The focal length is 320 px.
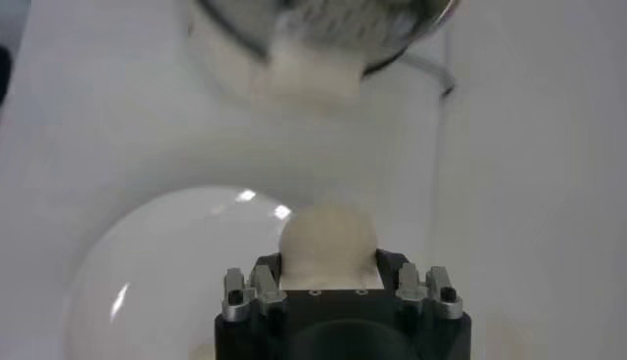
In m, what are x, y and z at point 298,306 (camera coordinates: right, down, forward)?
(-0.008, 0.057, 0.152)

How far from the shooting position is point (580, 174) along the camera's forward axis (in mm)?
358

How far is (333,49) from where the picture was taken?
275 millimetres

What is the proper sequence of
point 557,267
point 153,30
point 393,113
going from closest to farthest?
point 557,267
point 153,30
point 393,113

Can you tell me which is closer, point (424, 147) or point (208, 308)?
point (208, 308)

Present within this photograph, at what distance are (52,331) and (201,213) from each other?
198mm

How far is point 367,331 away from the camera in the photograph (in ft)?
0.434

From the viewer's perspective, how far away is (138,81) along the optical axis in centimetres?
39.6

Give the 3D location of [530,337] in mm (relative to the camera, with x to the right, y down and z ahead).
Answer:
(253, 178, 376)

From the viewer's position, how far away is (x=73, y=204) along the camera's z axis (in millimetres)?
364

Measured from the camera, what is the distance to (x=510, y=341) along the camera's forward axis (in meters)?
0.397

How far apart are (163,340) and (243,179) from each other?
0.719 ft

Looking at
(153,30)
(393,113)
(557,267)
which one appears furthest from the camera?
(393,113)

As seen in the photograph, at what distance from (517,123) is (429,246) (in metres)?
0.227

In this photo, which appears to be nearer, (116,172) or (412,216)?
(116,172)

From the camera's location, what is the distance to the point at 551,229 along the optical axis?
1.236 ft

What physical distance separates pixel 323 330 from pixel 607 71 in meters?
0.429

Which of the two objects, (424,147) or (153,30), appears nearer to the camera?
(153,30)

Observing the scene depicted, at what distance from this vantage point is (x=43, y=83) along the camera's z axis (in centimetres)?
36.1

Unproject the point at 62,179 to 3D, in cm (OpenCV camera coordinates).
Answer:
(-28.7, -0.7, 36.2)

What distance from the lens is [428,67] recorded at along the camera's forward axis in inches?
21.96

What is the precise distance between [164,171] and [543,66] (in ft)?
1.672

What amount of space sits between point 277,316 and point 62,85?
39.4 centimetres
